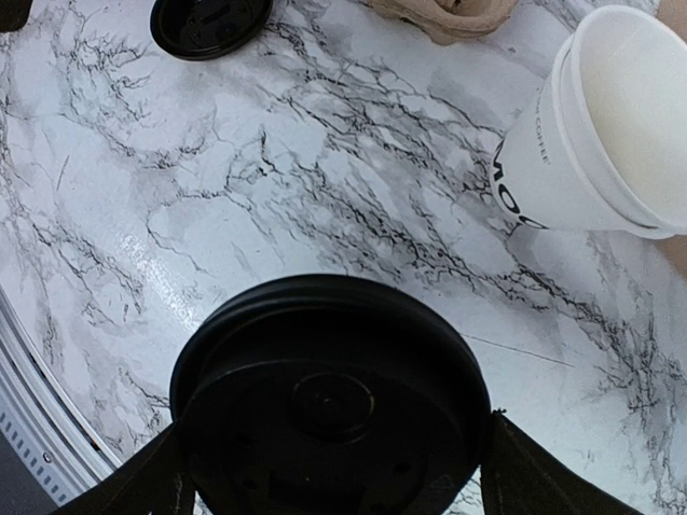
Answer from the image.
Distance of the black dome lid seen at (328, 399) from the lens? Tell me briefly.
Around 0.079 m.
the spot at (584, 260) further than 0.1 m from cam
Yes
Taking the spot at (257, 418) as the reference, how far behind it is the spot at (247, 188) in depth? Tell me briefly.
About 0.141 m further away.
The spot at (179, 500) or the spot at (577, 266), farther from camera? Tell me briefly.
the spot at (577, 266)
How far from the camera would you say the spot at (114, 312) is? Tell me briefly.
It's 0.223 m away.
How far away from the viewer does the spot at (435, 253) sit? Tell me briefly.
Around 0.217 m.
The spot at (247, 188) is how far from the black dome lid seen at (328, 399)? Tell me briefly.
It comes to 0.170 m.
